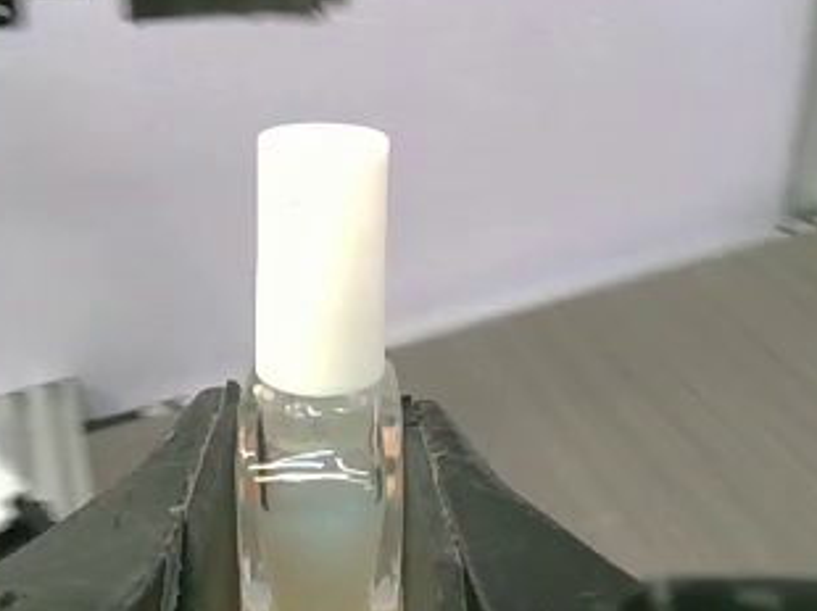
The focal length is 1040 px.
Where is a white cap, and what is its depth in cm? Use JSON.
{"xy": [322, 235], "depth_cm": 11.8}
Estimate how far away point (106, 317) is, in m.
0.858
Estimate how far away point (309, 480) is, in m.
0.126
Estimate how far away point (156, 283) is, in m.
0.855
